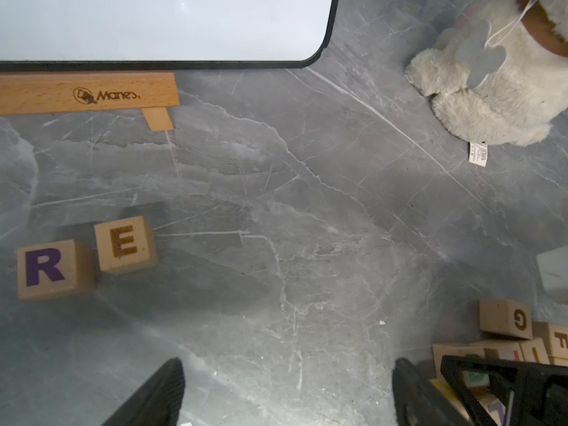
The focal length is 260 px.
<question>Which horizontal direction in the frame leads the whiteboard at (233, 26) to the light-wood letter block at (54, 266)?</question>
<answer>left</answer>
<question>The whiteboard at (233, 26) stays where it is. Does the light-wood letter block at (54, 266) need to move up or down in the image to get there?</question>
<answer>up</answer>
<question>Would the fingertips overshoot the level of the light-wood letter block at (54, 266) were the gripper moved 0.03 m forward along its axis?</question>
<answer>No.</answer>
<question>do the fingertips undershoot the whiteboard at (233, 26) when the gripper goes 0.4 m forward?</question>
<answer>No.</answer>
